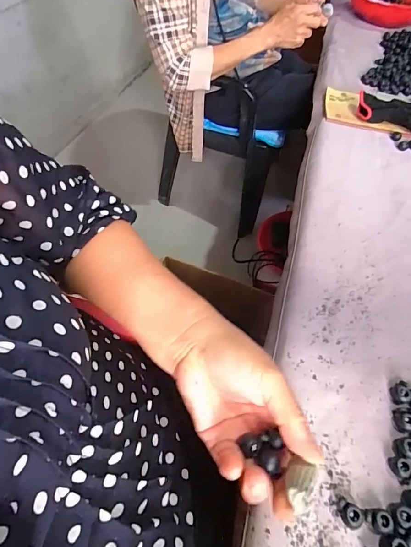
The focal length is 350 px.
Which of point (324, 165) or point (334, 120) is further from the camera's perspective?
point (334, 120)

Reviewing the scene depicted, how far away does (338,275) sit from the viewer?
1.390 ft

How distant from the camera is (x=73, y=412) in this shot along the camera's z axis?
0.638 feet

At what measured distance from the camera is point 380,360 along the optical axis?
14.47 inches

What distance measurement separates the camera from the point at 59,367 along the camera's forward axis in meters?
0.195

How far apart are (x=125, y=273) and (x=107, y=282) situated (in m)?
0.019

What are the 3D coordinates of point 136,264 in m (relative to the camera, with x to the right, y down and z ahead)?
(-0.061, -0.009, 0.313)

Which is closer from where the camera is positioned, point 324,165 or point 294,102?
point 324,165

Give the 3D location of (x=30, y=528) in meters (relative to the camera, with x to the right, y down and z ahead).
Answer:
(-0.081, 0.116, 0.174)

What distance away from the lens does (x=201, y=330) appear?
27.8 cm

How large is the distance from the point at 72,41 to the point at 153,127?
1.841 ft

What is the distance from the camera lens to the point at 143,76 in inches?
66.20

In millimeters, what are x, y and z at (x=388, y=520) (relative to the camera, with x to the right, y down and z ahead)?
(138, 185, 289)

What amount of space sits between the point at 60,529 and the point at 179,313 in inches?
5.80

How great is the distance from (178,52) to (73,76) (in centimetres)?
78.6

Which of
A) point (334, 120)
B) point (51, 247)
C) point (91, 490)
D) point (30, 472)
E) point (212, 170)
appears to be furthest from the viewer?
point (212, 170)

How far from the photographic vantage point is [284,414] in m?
0.243

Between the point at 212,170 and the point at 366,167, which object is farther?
the point at 212,170

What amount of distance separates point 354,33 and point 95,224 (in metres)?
1.042

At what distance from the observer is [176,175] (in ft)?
4.099

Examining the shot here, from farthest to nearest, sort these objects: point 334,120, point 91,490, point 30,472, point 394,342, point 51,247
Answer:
point 334,120, point 394,342, point 51,247, point 91,490, point 30,472

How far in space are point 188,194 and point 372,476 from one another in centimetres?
105.8

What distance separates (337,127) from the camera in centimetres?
61.6
